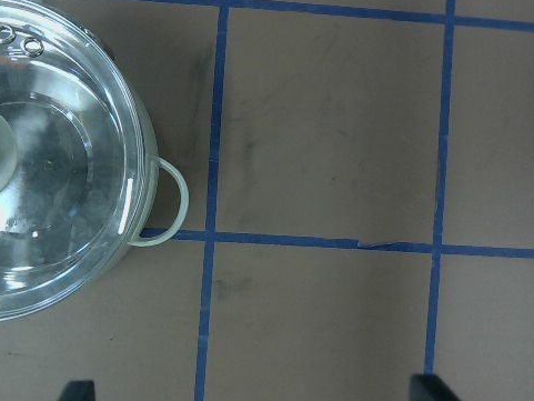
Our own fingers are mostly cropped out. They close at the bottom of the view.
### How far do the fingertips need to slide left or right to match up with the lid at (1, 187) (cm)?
left: 15.7 centimeters

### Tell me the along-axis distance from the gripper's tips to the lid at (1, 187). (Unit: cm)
20.0 centimeters

